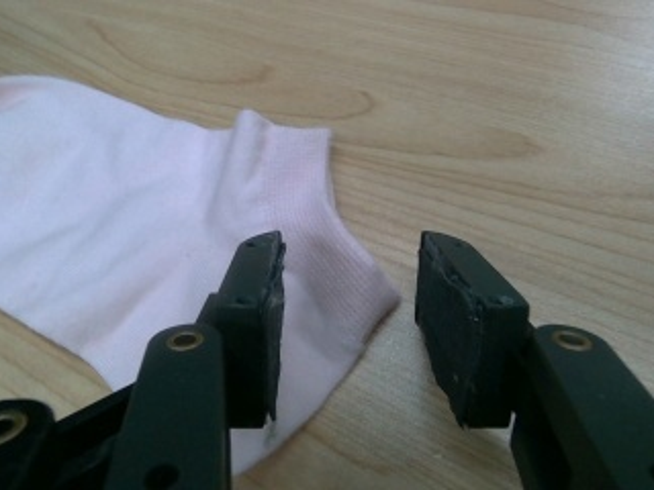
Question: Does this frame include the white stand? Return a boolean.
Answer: False

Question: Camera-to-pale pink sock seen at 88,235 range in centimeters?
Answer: Approx. 13.8 cm

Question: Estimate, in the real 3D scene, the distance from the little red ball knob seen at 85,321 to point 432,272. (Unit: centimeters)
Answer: Little red ball knob not found

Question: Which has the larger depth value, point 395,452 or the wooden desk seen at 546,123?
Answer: The wooden desk seen at 546,123

